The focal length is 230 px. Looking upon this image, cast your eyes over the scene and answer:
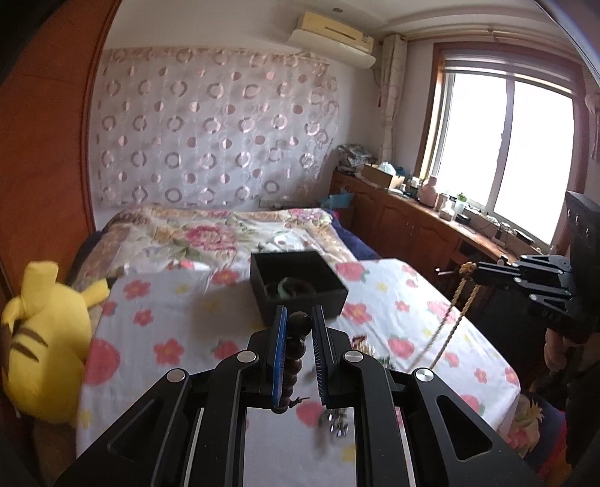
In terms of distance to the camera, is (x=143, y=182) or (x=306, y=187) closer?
(x=143, y=182)

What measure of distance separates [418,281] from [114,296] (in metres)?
0.65

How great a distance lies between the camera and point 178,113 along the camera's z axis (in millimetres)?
1461

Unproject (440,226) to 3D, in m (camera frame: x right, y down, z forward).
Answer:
(0.918, -0.186, 1.305)

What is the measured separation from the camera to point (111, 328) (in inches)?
9.67

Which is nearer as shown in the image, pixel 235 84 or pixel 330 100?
pixel 235 84

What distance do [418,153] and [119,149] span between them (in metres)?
2.68

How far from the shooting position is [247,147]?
1.88 meters

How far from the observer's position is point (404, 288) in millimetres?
477

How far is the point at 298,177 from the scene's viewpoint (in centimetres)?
218.9

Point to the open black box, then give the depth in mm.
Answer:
(298, 287), 397 mm

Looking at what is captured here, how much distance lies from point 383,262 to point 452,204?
1.38m

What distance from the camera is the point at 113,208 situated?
158.2 centimetres

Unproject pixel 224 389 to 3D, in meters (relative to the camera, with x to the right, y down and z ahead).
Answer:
(-0.023, 0.042, 0.061)

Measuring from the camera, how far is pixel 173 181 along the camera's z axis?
1.75m

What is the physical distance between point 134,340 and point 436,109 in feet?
8.04

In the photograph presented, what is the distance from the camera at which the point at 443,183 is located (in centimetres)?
173.3

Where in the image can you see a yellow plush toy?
(45, 341)

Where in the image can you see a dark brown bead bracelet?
(294, 360)

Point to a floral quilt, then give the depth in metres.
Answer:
(210, 232), 1.141 metres

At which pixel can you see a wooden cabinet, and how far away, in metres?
(409, 229), 1.549 metres

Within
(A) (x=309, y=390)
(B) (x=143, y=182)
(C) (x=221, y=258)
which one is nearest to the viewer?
(A) (x=309, y=390)
